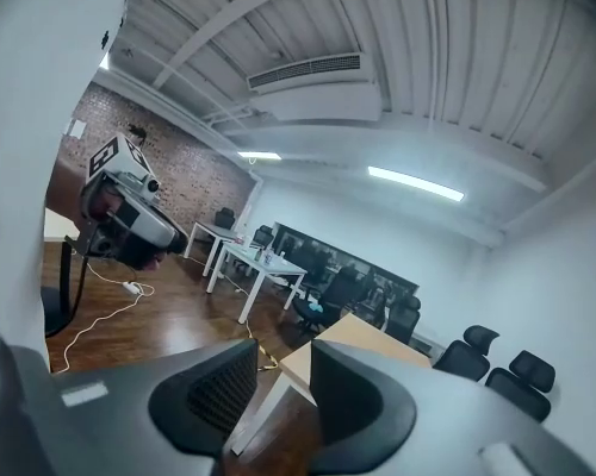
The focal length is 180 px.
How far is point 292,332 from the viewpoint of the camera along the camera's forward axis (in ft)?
6.382

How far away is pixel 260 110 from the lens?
79.23 inches

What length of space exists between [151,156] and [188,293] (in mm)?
2616

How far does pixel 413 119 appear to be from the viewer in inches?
57.41

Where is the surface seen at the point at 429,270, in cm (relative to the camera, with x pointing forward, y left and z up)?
(246.7, -207.9, -46.0)

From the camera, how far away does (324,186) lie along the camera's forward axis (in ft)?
10.342

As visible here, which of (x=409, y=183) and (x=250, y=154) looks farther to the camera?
(x=250, y=154)

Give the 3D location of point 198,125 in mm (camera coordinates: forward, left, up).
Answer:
(2667, 1684, 2021)

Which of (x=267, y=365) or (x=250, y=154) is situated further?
(x=250, y=154)

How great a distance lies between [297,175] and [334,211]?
0.973m

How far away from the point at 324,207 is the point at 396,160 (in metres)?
1.590

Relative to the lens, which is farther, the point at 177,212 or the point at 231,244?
the point at 177,212

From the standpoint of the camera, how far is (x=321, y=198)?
3623 millimetres

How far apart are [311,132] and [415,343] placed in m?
3.314

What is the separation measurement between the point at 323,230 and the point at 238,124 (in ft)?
7.881

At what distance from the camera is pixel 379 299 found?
2861 mm

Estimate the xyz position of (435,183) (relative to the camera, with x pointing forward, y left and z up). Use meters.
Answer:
(1.517, -1.330, 0.555)

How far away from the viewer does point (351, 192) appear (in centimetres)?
286.7

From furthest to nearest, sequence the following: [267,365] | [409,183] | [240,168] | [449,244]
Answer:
1. [240,168]
2. [449,244]
3. [409,183]
4. [267,365]

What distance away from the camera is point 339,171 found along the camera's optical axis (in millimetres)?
3043

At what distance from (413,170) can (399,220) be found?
0.901m

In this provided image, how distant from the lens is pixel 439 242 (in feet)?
8.129

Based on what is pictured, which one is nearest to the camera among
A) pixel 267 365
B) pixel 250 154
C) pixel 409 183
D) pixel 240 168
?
pixel 267 365
